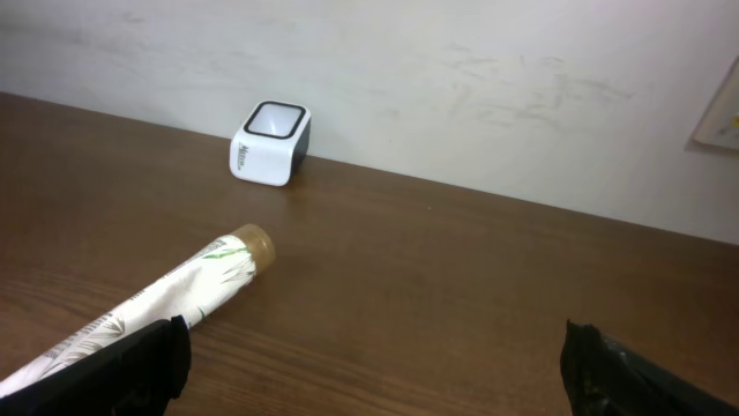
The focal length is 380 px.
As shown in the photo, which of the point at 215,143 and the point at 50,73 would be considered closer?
the point at 215,143

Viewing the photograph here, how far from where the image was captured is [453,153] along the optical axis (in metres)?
0.599

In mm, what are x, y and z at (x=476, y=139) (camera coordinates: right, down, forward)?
(171, -105, 581)

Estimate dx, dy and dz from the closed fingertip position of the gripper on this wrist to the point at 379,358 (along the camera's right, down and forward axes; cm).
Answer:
(1.1, 8.6, 20.4)

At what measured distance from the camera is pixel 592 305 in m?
0.396

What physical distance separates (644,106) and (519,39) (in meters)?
0.198

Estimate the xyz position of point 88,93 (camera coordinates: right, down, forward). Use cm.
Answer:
(-51.7, -21.2, 69.0)

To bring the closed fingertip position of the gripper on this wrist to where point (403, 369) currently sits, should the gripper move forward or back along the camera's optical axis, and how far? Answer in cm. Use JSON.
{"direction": "forward", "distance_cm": 19.8}

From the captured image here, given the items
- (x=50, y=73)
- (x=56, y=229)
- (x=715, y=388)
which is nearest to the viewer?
(x=715, y=388)

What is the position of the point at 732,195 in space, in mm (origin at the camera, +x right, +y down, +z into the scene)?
(534, -17, 542)

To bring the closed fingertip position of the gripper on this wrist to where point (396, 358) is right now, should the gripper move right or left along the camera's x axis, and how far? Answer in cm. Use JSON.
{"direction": "right", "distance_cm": 2.5}

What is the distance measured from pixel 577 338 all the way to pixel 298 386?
22.8 centimetres

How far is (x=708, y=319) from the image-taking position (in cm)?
40.1

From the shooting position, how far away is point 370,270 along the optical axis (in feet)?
1.298

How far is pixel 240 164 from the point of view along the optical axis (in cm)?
52.4

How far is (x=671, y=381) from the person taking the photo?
0.214ft

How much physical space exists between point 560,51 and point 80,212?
0.630m

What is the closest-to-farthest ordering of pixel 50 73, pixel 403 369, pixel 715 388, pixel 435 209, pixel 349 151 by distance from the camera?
pixel 403 369
pixel 715 388
pixel 435 209
pixel 349 151
pixel 50 73

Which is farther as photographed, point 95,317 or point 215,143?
point 215,143

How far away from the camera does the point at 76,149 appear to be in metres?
0.554

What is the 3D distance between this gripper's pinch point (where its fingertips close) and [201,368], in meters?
0.229

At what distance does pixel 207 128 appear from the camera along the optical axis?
67.1 cm

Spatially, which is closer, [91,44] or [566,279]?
[566,279]

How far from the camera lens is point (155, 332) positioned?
8.4 centimetres

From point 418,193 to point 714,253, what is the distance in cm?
43.5

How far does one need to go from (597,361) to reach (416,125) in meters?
0.538

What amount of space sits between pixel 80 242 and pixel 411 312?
337mm
